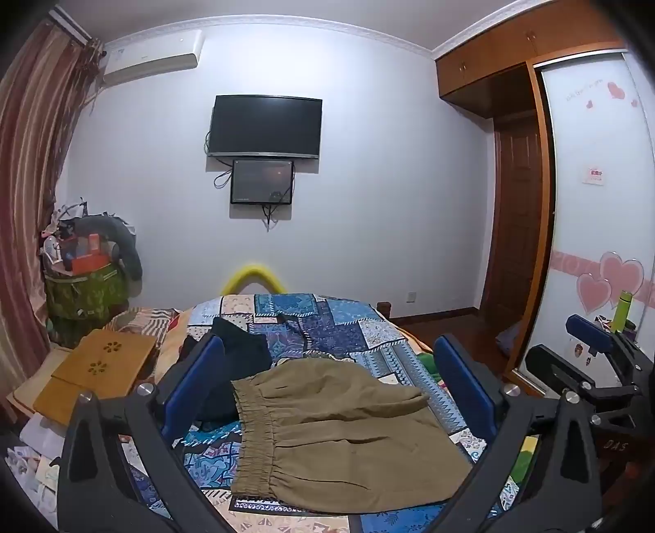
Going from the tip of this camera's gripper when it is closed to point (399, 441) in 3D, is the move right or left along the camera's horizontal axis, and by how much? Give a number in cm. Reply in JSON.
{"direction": "right", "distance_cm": 12.6}

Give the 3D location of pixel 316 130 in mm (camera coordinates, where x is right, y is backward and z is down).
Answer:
(-84, -1494, -881)

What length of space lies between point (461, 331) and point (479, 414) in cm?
227.6

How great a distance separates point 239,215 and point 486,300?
7.653 ft

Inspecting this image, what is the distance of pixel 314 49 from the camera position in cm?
138.8

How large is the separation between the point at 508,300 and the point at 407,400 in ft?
6.66

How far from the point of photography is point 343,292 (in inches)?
74.20

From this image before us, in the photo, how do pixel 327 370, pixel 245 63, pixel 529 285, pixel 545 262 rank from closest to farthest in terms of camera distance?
1. pixel 327 370
2. pixel 545 262
3. pixel 245 63
4. pixel 529 285

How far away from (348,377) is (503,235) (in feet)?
7.06

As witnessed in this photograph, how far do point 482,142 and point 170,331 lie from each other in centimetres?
281.5

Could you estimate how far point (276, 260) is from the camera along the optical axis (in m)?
1.70

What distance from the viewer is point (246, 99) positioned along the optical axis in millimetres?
1325

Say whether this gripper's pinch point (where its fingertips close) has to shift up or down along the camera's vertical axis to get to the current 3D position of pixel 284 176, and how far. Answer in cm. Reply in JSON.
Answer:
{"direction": "up", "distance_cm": 58.5}

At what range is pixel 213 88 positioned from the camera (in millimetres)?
1298

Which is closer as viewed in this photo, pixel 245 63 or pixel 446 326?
pixel 245 63

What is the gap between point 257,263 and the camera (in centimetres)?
166.5

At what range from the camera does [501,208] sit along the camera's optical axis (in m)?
1.92

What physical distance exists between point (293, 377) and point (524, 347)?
4.659 ft

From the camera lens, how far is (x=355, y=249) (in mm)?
1831

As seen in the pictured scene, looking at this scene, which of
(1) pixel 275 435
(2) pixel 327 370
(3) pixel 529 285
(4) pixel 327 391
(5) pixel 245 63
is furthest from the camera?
(3) pixel 529 285

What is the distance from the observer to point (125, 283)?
1375 millimetres

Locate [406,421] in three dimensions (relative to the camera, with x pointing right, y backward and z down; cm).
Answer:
(16.0, -42.8, 32.2)

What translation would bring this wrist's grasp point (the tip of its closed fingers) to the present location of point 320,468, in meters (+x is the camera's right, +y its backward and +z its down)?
(-0.012, -0.127, 0.241)

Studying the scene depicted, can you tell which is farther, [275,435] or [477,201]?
[477,201]

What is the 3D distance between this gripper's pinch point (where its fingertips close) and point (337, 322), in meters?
0.78

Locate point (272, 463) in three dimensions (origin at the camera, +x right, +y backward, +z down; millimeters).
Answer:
(-79, -263, 276)
